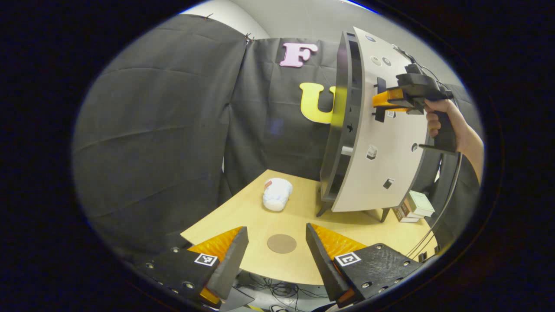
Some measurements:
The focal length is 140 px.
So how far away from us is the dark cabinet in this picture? 42.3 cm
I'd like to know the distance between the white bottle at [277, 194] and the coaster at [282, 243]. 25.1 cm
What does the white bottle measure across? 11.9 cm
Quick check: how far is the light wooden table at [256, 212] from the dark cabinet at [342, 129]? 50.8 cm
